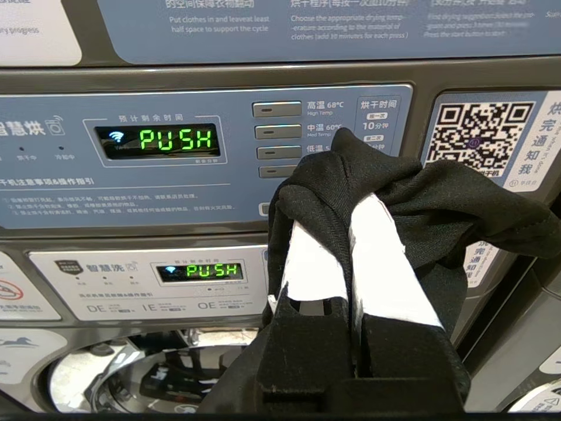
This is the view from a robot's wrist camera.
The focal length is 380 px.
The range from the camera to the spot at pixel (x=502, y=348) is 0.482m.
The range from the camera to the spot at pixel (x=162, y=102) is 0.208m.
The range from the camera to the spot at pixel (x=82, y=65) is 0.195m.
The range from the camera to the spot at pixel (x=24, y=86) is 0.203m.
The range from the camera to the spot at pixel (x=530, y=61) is 0.202m.
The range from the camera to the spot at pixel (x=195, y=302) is 0.354m.
